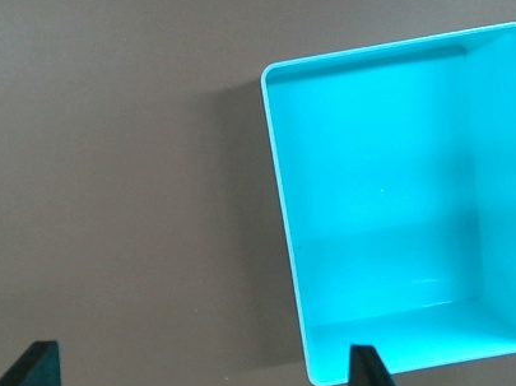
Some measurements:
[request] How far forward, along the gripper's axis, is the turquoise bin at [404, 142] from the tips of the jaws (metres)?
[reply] 0.388
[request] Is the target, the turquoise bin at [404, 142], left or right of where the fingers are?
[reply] right
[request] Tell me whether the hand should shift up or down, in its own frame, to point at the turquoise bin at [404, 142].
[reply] up
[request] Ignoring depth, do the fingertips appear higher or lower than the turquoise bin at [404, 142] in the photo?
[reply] lower
